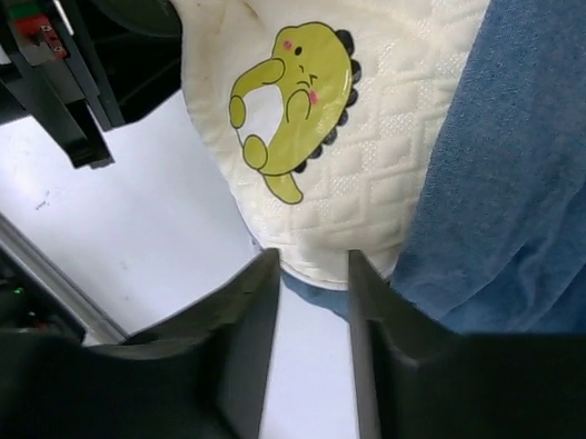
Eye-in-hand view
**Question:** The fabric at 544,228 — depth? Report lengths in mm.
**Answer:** Maybe 165 millimeters.

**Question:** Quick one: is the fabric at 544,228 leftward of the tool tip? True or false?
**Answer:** false

